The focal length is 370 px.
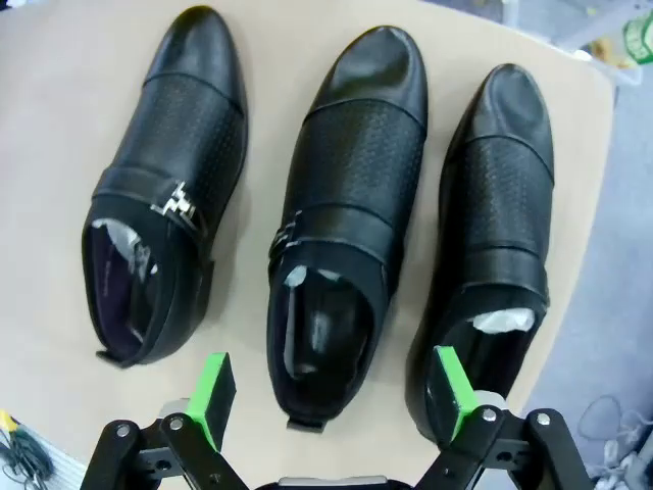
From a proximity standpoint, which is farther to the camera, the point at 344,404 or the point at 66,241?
the point at 66,241

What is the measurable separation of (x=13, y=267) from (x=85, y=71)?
243mm

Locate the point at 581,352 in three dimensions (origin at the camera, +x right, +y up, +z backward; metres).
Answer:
(0.978, -0.390, -1.158)

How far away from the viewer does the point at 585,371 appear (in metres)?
1.169

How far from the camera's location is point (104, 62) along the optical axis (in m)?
0.268

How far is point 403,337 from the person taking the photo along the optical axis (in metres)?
0.290

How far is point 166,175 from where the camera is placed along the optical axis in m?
0.210

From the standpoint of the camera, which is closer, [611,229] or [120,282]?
[120,282]

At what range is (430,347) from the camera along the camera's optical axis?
0.211 metres

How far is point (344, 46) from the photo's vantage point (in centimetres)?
24.9

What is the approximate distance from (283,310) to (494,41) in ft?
0.824

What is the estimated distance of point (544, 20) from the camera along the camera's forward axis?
91.7 centimetres

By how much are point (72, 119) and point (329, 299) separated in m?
0.304

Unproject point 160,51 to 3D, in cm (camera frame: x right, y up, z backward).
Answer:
(-12.5, 15.0, -23.0)

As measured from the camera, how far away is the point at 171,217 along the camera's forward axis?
20.8 cm

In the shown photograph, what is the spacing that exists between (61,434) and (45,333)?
16.6 centimetres

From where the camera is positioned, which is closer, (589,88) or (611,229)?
(589,88)

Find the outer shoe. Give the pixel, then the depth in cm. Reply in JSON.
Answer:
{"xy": [490, 235], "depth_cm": 19.8}
